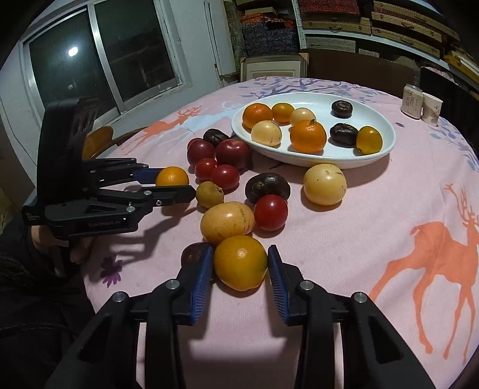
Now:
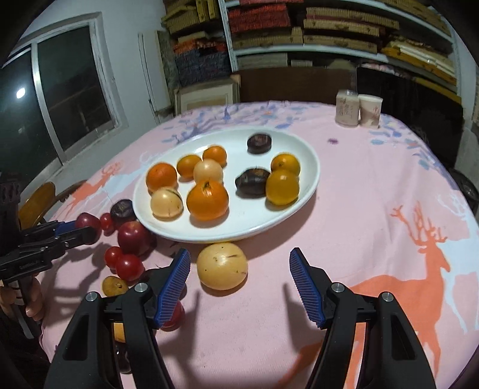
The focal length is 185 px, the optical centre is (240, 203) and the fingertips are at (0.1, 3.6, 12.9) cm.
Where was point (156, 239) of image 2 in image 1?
[253, 162]
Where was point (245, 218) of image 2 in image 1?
[339, 156]
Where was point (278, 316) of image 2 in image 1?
[369, 234]
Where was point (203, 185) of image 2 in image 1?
[308, 122]
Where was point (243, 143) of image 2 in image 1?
[327, 105]
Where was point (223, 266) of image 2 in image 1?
[332, 179]
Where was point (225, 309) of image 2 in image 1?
[325, 222]
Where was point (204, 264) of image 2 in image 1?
[316, 175]
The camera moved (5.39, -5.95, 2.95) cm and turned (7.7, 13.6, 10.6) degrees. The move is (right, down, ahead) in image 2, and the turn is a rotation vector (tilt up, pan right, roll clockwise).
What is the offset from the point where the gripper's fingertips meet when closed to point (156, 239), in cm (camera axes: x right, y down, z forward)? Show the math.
In image 1: (253, 162)
Lens distortion: too large to triangulate
Depth ~ 20.2 cm
Right of the camera ~ -10.1 cm
Down from the camera ~ 4.2 cm
From the fingertips = (right, down, depth) - fingertips = (-10.1, 4.2, 20.2) - (0.1, 3.6, 12.9) = (-10.2, 0.6, 7.3) cm
Between the fingers? no
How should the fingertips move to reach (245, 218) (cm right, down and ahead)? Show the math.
In image 1: (339, 156)
Lens distortion: too large to triangulate
Depth ~ 19.9 cm
Right of the camera = (x - centre x) * depth / focal length = (245 - 240) * 19.9 / 185 = 0.5 cm
Down from the camera = (y - centre y) * depth / focal length = (218 - 203) * 19.9 / 185 = 1.6 cm
From the fingertips = (right, down, depth) - fingertips = (0.5, 1.6, 19.9) - (0.1, 3.6, 12.9) = (0.4, -2.0, 7.0) cm
Between the fingers? no
